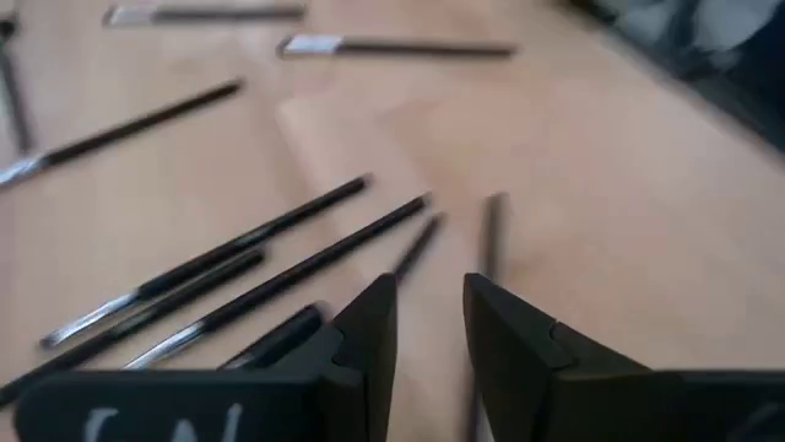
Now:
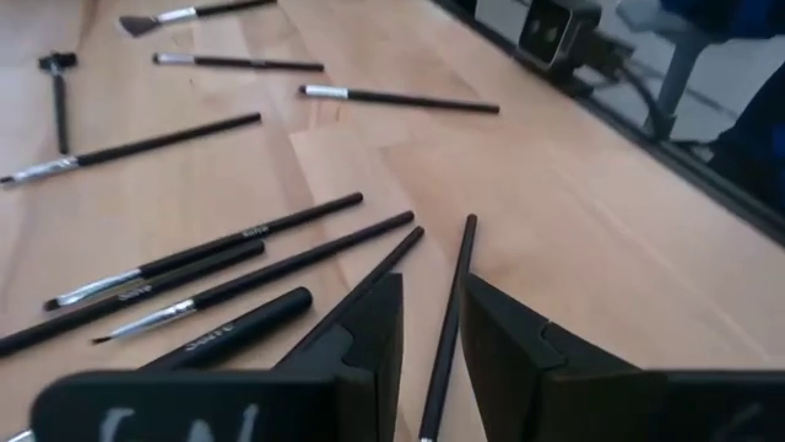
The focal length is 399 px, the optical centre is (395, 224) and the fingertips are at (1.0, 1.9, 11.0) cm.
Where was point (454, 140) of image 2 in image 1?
[466, 97]
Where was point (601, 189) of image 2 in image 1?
[632, 146]
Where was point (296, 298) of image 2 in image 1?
[312, 316]
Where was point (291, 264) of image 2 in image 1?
[300, 272]
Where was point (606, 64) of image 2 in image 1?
out of view
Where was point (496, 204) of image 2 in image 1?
[521, 176]
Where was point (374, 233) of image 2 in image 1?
[384, 227]
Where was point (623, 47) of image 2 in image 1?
out of view
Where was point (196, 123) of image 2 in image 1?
[169, 99]
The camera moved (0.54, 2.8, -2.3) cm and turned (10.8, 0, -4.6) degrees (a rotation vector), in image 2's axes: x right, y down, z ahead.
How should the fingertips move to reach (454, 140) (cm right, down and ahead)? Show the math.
Match in image 1: (466, 97)
Lens distortion: small
Without the rotation = (466, 97) rotated by (-10.8, 0, 4.6) degrees = (470, 182)
Disparity in y = 182 - 140 = 42 px
Pixels from centre = 182 - 224 = -42 px
Depth = (focal length * move down - pixels from centre * move ahead) / disparity = (399 * 2.8 - (-42) * (-2.3)) / 42 = (1117.2 - 96.6) / 42 = 1020.6 / 42 = 24.3 cm
Right of the camera = (x - centre x) * depth / focal length = (454 - 395) * 24.3 / 399 = 3.6 cm
Down from the camera = (y - centre y) * depth / focal length = (140 - 224) * 24.3 / 399 = -5.1 cm
From the fingertips = (right, down, depth) - fingertips = (3.6, -5.1, 24.3) - (1.0, 1.9, 11.0) = (2.6, -7.0, 13.3) cm
Would closing now pinch that exact spot? no
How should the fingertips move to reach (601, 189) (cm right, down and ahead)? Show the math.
Match in image 1: (632, 146)
Lens distortion: small
Without the rotation = (632, 146) rotated by (-10.8, 0, 4.6) degrees = (631, 241)
Disparity in y = 241 - 189 = 52 px
Pixels from centre = 241 - 224 = 17 px
Depth = (focal length * move down - pixels from centre * move ahead) / disparity = (399 * 2.8 - 17 * (-2.3)) / 52 = (1117.2 - (-39.1)) / 52 = 1156.3 / 52 = 22.2 cm
Right of the camera = (x - centre x) * depth / focal length = (601 - 395) * 22.2 / 399 = 11.5 cm
Down from the camera = (y - centre y) * depth / focal length = (189 - 224) * 22.2 / 399 = -1.9 cm
From the fingertips = (right, down, depth) - fingertips = (11.5, -1.9, 22.2) - (1.0, 1.9, 11.0) = (10.5, -3.8, 11.2) cm
Would closing now pinch that exact spot? no
